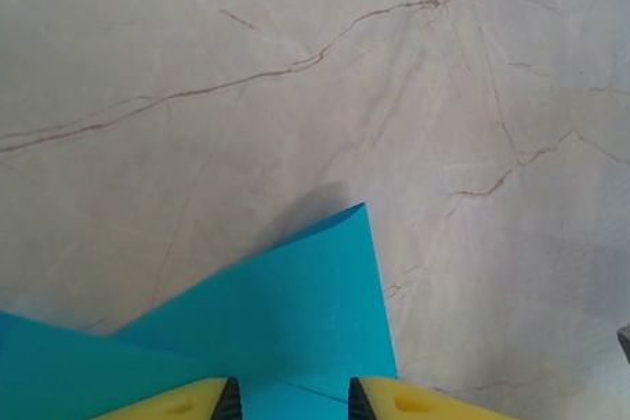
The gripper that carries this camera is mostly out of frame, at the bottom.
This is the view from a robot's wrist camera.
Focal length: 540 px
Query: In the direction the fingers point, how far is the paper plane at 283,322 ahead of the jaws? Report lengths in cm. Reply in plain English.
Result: The remaining forward travel before the fingers are even with the paper plane at 283,322 is 1.0 cm.
